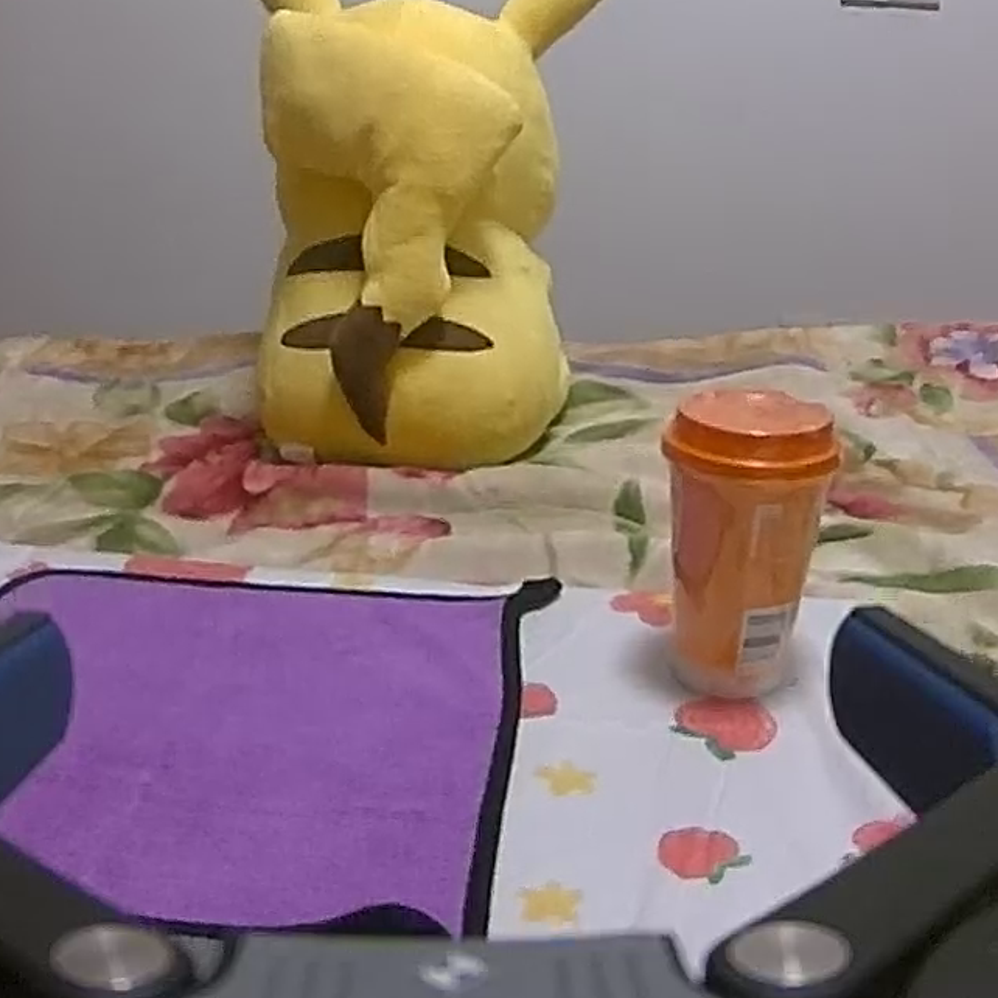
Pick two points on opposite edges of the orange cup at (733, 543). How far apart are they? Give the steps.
True size ~ 6.4 cm
Edges: (673, 543), (813, 543)
Size in the image = 813 - 673 = 140 px
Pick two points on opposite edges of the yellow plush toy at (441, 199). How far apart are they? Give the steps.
True size ~ 35.7 cm
Edges: (436, 0), (448, 466)
Size in the image = sqrt((448 - 436)**2 + (466 - 0)**2) = 466 px
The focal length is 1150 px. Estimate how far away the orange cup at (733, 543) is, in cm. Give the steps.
Depth = focal length * true size / size in the image = 1150 * 6.4 / 140 = 52.6 cm
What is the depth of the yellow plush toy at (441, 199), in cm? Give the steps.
Depth = focal length * true size / size in the image = 1150 * 35.7 / 466 = 88.1 cm
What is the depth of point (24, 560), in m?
0.662
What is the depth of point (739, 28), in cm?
174.9
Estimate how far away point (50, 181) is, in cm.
191.5
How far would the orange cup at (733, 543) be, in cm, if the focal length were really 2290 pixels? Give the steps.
Depth = focal length * true size / size in the image = 2290 * 6.4 / 140 = 104.7 cm
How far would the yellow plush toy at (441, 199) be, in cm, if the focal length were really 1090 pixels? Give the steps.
Depth = focal length * true size / size in the image = 1090 * 35.7 / 466 = 83.5 cm
